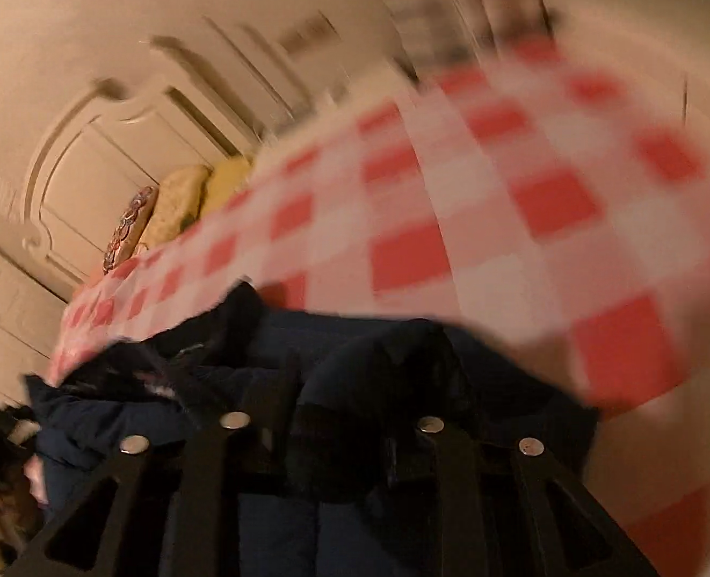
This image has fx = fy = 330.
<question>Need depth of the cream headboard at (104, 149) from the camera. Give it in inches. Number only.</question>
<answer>36.4</answer>
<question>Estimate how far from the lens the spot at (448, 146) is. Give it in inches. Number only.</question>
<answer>10.3</answer>
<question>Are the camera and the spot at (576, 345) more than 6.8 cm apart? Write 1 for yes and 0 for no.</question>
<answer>1</answer>
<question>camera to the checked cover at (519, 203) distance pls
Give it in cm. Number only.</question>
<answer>19.6</answer>
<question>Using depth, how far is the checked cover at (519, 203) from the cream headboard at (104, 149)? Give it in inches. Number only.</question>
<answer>54.4</answer>
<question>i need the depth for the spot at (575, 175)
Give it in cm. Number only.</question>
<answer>18.0</answer>
